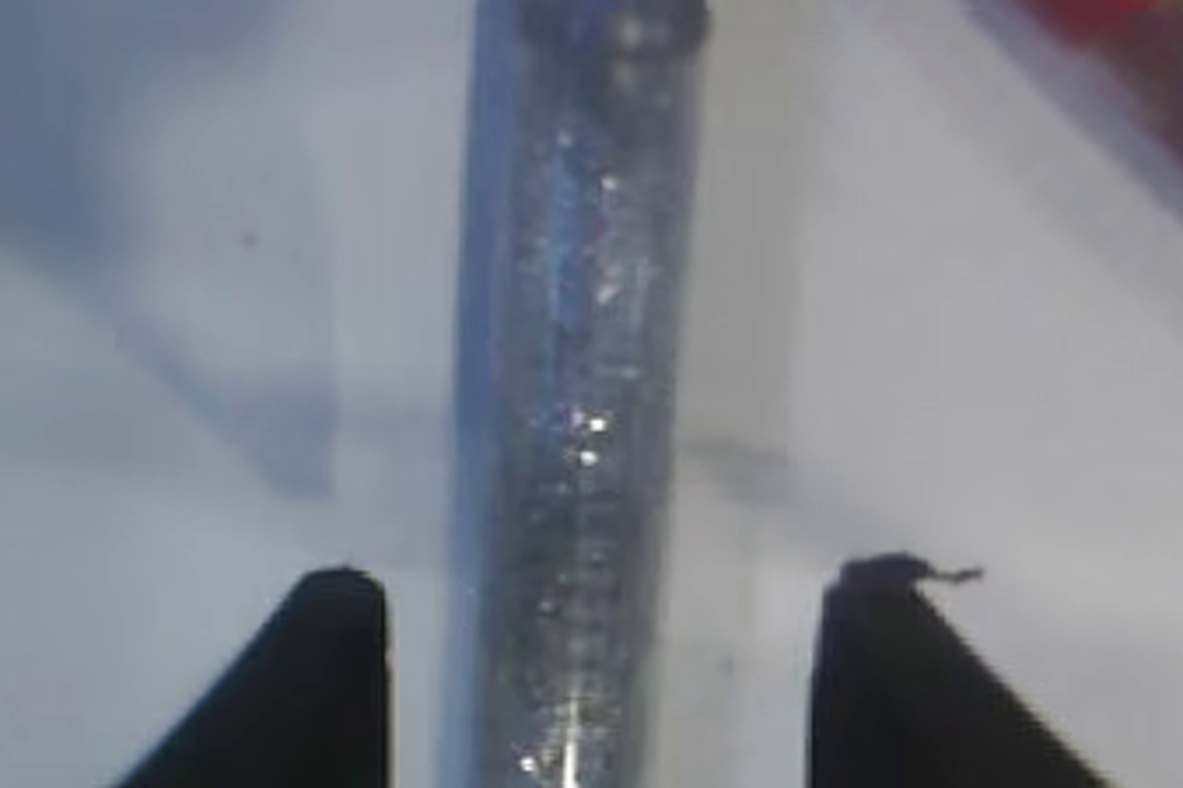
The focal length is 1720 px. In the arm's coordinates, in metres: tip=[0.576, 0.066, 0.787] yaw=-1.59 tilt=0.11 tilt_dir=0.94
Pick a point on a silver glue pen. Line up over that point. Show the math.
Silver glue pen: at (586, 397)
Going straight down, the gripper lands at: (612, 596)
Offset right in the image ≈ -0.002 m
Offset up in the image ≈ 0.016 m
Image right, in the arm's axes = (cos(yaw), sin(yaw)) = (cos(-1.59), sin(-1.59)) = (-0.019, -1.000)
Image up, in the arm's axes = (-sin(yaw), cos(yaw)) = (1.000, -0.019)
Move = offset right × image right + offset up × image up = -0.002 × (-0.019, -1.000) + 0.016 × (1.000, -0.019) = (0.016, 0.002) m
Target = tip + move = (0.576, 0.066) + (0.016, 0.002) = (0.592, 0.068) m
Length of the move = √(0.016² + 0.002²) = 0.016 m
Already lined up (within 0.02 m)? 0.016 < 0.02, so yes
